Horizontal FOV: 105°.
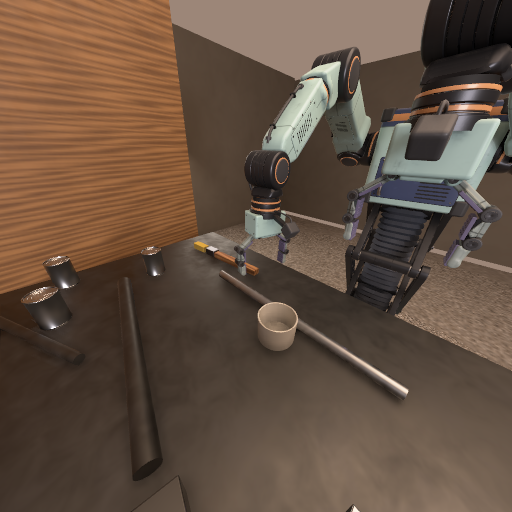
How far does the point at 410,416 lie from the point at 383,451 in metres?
0.08

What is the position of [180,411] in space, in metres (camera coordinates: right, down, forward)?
(-0.128, 0.263, 0.329)

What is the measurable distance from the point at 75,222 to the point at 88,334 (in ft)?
2.48

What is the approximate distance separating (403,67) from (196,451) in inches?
163.53

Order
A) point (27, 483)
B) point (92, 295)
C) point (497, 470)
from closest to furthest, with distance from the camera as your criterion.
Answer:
point (27, 483)
point (497, 470)
point (92, 295)

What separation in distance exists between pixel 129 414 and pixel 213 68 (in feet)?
11.22

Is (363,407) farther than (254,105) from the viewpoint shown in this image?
No

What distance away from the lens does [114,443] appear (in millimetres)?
292

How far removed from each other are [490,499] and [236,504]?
1.077 feet

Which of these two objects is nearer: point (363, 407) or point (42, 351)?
point (363, 407)

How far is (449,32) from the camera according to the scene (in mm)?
166

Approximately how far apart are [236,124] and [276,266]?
3.04 metres

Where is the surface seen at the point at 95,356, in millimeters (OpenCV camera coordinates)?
(-339, 213, 412)

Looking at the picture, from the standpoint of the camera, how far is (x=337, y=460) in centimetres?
28.1

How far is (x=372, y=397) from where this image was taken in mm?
355

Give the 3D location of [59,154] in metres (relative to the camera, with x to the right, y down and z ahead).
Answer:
(-0.832, -0.430, 0.825)

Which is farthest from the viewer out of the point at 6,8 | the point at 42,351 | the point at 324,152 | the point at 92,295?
the point at 324,152

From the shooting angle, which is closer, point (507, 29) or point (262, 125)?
point (507, 29)

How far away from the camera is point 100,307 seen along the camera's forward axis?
53.8 centimetres

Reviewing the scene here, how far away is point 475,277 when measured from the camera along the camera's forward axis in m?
2.28

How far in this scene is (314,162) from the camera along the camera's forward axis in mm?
3816

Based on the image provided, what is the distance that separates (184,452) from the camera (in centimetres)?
28.5

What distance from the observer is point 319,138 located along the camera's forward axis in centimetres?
360.8
